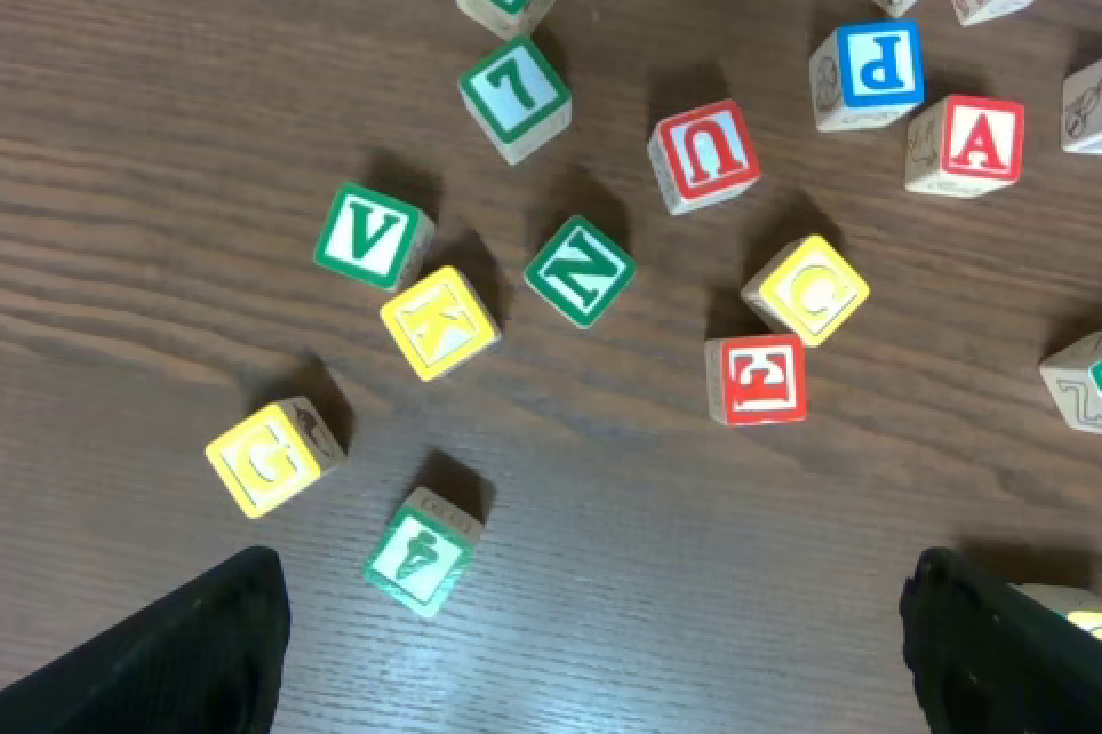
How far back from the lens is the pale yellow-faced cube @ (805,293)? Reply in plain English. Roughly 0.262 m from the viewpoint.
Would the yellow cube @ (440,325) make it through a 0.02 m-wide passage? (yes/no) no
How distant is the yellow cube @ (440,325) from the green block @ (581,268)? Reply in plain English. Around 0.053 m, point to point.
Any idea how wide the pale yellow-faced cube @ (805,293) is? Reply in plain English. 0.033 m
Is the breadth of the green block @ (581,268) smaller than 0.058 m? (yes/no) yes
